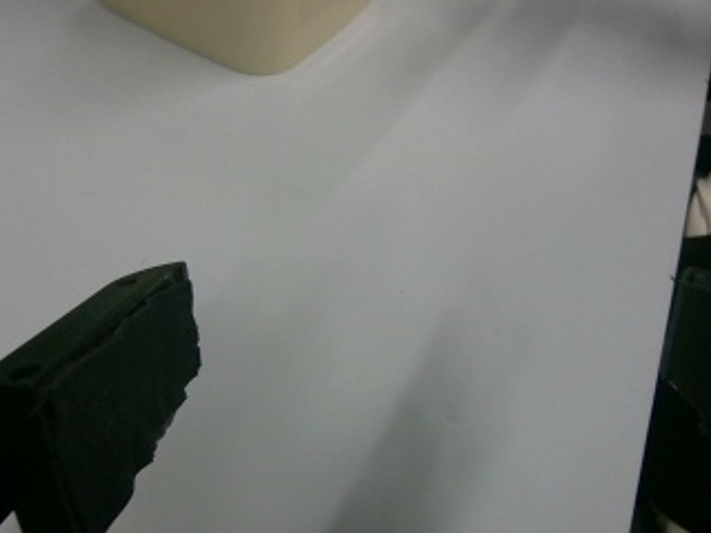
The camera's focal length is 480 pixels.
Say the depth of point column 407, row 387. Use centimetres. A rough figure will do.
19 cm
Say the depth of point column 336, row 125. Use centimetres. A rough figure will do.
27 cm
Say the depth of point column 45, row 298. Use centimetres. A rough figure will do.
20 cm
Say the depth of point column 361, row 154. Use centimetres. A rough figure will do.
26 cm
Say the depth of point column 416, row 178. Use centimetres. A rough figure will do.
25 cm
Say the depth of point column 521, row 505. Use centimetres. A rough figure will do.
17 cm
